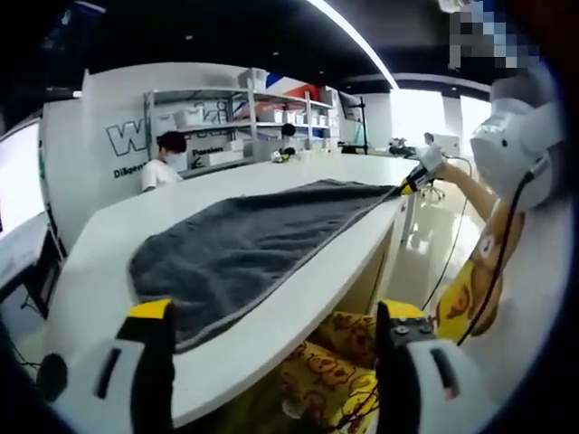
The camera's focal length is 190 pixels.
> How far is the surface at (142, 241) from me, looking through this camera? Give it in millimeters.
360 mm
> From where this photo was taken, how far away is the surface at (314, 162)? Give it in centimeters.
135.2 cm
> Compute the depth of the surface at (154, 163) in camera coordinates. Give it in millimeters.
1264 mm
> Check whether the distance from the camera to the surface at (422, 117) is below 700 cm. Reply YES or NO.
YES
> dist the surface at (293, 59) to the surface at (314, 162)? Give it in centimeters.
421.9 cm
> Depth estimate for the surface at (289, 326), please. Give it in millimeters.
170 mm
